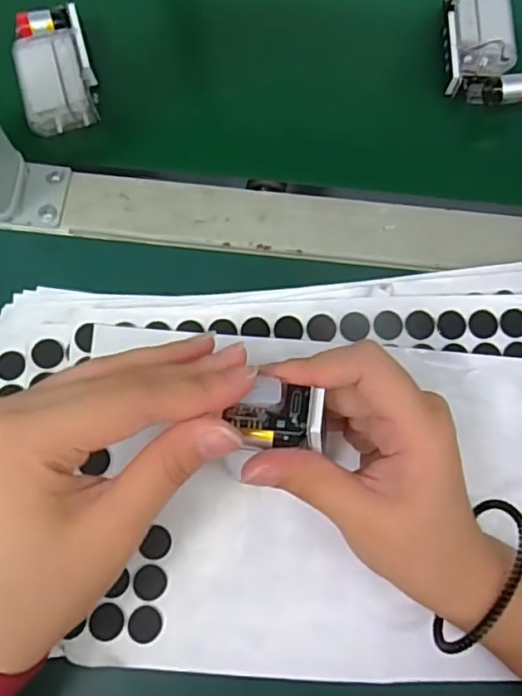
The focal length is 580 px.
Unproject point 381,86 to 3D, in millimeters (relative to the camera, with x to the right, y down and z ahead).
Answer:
(167, -361, 777)

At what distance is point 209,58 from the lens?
2.542ft

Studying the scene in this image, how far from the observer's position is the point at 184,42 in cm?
76.5

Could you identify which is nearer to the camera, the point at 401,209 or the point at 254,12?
the point at 401,209

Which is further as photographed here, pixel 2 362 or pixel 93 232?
pixel 93 232

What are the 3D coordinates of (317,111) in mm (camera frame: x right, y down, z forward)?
(81, -337, 809)

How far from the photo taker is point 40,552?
177 mm

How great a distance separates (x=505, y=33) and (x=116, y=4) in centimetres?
56.6

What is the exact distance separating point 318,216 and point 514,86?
141 mm

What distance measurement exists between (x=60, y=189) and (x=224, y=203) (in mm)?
96

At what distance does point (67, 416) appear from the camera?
175 mm

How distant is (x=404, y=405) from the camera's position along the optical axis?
0.20m

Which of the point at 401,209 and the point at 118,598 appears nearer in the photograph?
the point at 118,598

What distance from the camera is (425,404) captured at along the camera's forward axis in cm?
20.7

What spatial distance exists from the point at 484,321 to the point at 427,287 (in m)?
0.03

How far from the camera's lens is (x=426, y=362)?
0.938ft

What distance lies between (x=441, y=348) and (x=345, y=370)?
10.3cm

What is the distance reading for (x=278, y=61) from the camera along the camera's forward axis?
0.77 m

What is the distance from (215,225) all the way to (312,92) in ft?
1.81

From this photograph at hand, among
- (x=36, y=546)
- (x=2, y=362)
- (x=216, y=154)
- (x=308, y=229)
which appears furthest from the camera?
(x=216, y=154)

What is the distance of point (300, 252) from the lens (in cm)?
33.4

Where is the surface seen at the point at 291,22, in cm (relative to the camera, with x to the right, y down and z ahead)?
(4.0, -43.2, 74.7)

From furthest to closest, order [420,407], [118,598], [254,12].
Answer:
[254,12]
[118,598]
[420,407]
